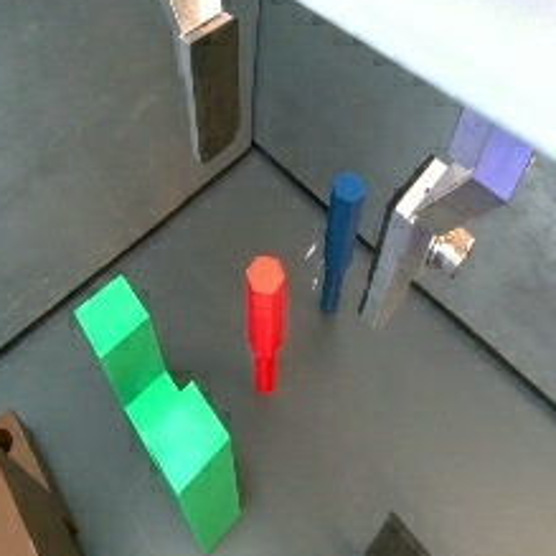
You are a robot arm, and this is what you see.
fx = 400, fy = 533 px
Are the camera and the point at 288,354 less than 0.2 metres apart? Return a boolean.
False

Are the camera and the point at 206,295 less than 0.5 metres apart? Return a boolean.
True

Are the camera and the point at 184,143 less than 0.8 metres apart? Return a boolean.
True

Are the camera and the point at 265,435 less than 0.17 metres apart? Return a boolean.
False

